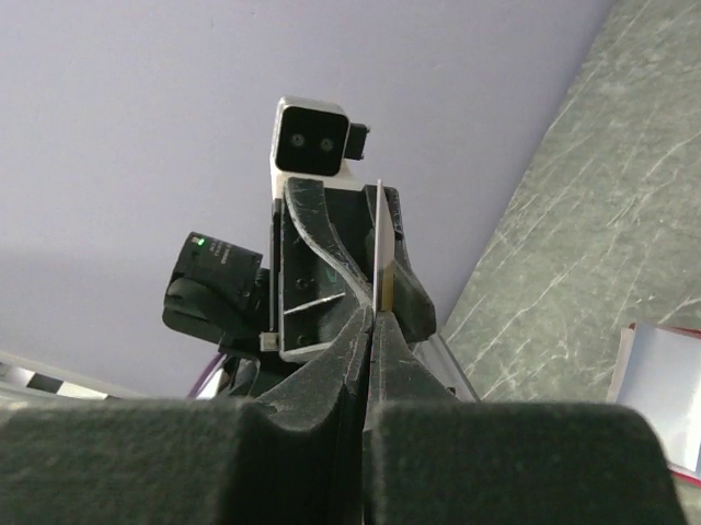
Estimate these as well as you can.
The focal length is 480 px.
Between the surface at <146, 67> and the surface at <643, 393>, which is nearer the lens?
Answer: surface at <643, 393>
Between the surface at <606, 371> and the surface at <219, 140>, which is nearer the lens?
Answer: surface at <606, 371>
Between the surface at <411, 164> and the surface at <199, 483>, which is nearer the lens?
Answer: surface at <199, 483>
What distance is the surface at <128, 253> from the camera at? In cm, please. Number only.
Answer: 67.4
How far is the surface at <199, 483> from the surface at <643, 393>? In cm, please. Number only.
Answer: 39.0
